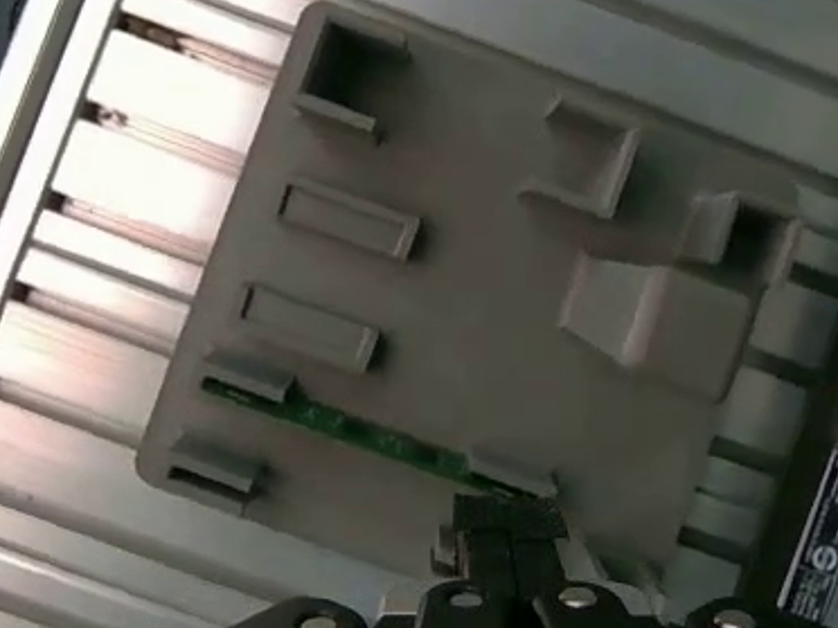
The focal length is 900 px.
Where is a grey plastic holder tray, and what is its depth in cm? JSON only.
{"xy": [485, 277], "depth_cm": 36.2}
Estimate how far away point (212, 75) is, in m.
0.368
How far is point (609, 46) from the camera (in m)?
0.372
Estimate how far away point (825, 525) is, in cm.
35.1
